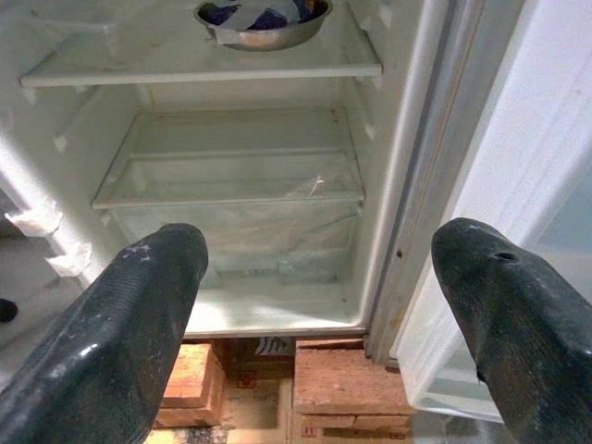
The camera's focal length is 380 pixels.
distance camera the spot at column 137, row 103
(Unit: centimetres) approx. 67.1 cm
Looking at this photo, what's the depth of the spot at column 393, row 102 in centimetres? approx. 37.0 cm
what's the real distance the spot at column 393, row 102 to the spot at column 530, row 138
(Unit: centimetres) approx. 17.2 cm
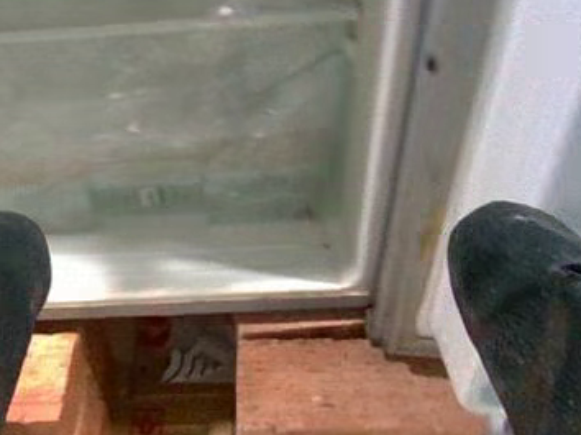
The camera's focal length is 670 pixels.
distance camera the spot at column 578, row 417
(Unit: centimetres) approx. 7.6 cm
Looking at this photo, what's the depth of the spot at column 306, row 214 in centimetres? approx. 66.3 cm
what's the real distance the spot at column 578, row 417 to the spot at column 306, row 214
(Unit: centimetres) approx. 58.8 cm
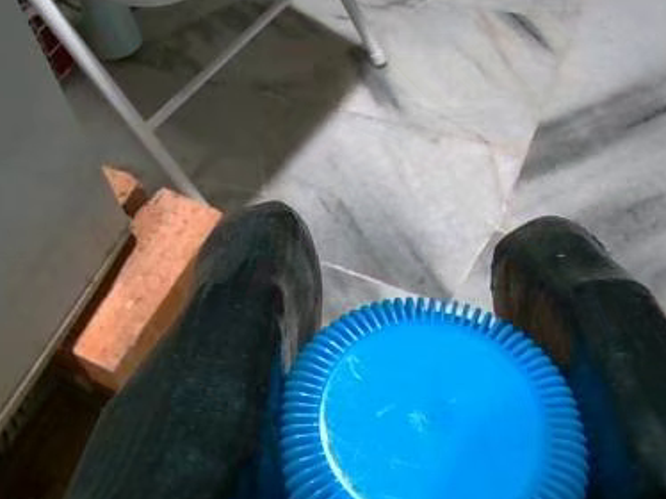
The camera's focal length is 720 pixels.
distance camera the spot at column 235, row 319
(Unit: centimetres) approx. 6.9 cm
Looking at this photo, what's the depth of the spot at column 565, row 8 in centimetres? approx. 125.0 cm
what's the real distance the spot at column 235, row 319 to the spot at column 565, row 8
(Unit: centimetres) approx. 132.8 cm
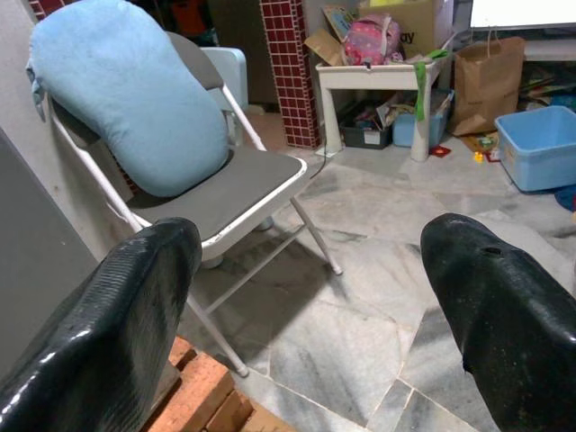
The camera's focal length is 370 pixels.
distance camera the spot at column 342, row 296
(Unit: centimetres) approx. 110.0 cm
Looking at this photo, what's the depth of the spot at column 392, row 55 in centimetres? approx. 143.6 cm
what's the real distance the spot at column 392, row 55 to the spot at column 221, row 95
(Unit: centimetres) approx. 74.7 cm
